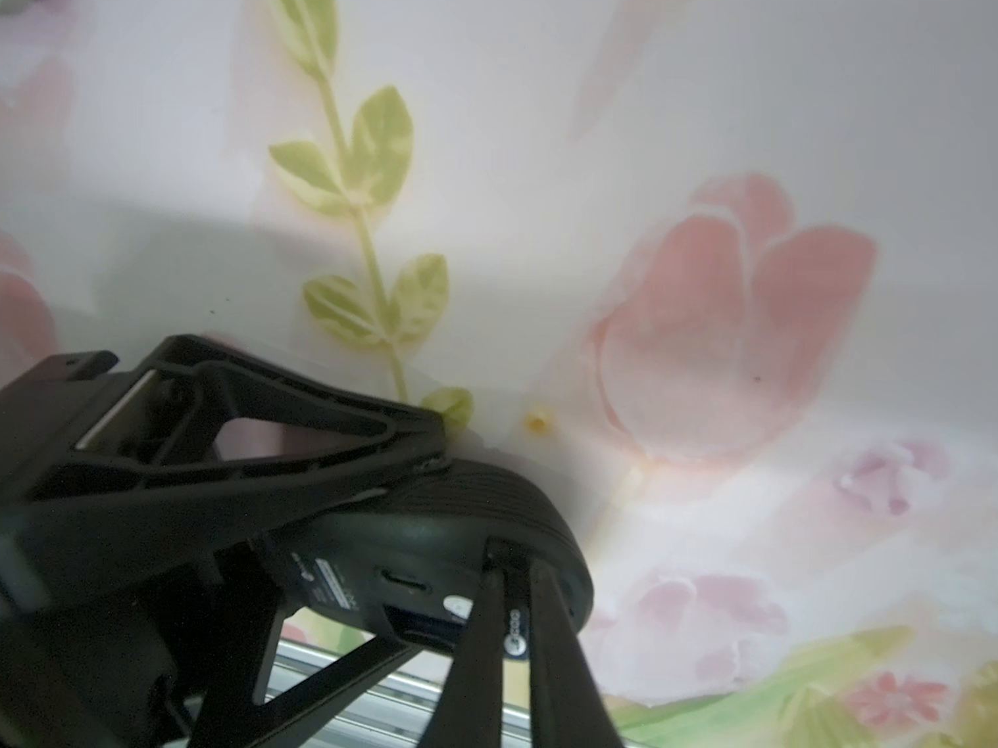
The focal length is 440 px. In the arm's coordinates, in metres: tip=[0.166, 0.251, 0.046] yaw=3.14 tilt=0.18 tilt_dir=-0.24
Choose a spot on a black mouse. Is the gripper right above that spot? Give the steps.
Black mouse: at (434, 526)
Spot straight below the gripper: (537, 476)
Gap right in the image ≈ -0.020 m
Gap up in the image ≈ 0.009 m (measured in the arm's xy plane; from this camera angle, the point appears below the landing spot)
Image right, in the arm's axes = (cos(yaw), sin(yaw)) = (cos(3.14), sin(3.14)) = (-1.000, 0.002)
Image up, in the arm's axes = (-sin(yaw), cos(yaw)) = (-0.002, -1.000)
Move = gap right × image right + gap up × image up = -0.020 × (-1.000, 0.002) + 0.009 × (-0.002, -1.000) = (0.020, -0.009) m
New position = tip + move = (0.166, 0.251) + (0.020, -0.009) = (0.186, 0.242) m
Distance to move = √(0.020² + (-0.009)²) = 0.022 m
Lined up (within 0.02 m)? 0.022 ≥ 0.02, so no
